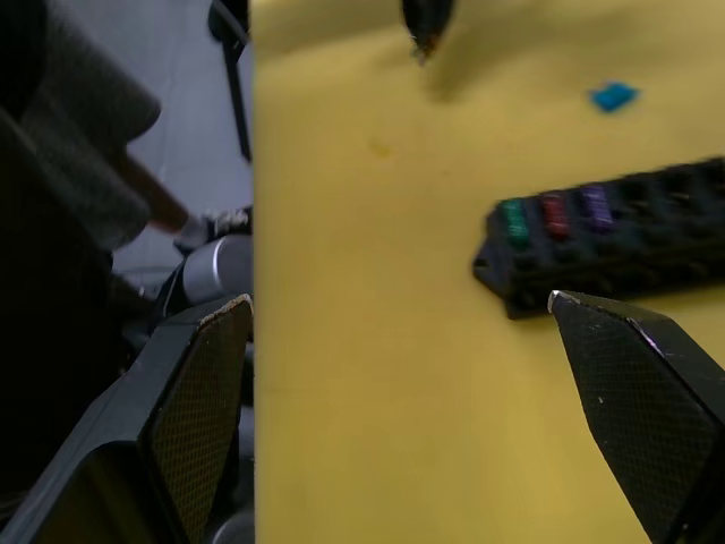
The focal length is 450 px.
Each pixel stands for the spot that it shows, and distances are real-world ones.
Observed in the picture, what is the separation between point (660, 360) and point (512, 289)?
12.2cm

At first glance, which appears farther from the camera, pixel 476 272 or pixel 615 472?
pixel 476 272

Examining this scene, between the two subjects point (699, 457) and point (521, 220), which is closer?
point (699, 457)

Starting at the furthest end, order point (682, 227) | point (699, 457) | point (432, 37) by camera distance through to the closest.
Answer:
point (432, 37), point (682, 227), point (699, 457)

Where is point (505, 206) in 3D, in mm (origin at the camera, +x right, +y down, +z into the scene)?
(62, -27, 194)

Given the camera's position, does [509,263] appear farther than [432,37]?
No

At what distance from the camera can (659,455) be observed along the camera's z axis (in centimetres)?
6.7

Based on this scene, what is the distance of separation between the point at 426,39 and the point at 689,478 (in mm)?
260

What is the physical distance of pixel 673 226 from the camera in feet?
0.576

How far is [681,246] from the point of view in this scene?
173 mm

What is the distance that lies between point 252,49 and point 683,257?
0.333 meters

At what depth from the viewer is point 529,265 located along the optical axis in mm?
184

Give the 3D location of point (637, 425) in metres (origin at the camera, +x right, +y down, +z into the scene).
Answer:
(0.045, 0.026, 0.072)

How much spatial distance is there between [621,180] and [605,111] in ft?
0.256

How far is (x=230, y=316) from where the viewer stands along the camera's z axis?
8.9 cm

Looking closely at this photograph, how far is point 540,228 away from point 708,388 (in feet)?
0.441

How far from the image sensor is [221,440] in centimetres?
8.1

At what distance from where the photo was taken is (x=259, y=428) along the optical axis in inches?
8.07

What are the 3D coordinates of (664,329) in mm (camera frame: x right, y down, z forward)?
(50, 10, 72)

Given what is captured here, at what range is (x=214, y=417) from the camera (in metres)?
0.078

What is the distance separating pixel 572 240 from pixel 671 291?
5.3 centimetres

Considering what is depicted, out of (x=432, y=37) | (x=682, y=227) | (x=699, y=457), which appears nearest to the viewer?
(x=699, y=457)

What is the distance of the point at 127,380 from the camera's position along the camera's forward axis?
0.210 ft
